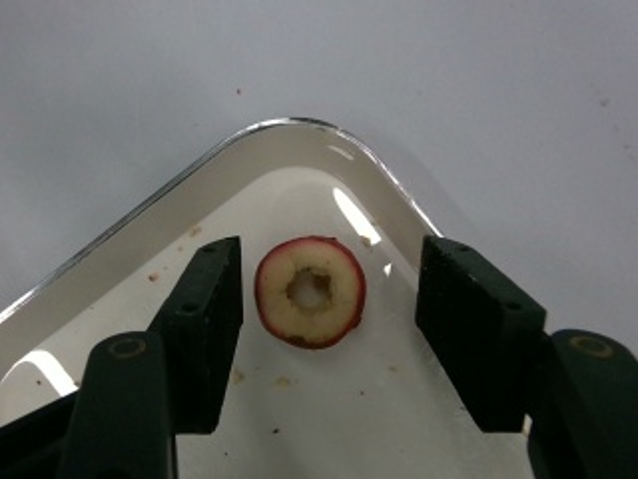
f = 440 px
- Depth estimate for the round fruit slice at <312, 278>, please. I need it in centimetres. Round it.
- 11 centimetres.
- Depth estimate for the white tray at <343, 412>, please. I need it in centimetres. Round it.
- 12 centimetres.
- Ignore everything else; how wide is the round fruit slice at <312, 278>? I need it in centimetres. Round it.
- Approximately 3 centimetres.
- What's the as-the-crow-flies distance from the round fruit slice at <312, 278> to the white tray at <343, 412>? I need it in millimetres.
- Somewhere around 42 millimetres.
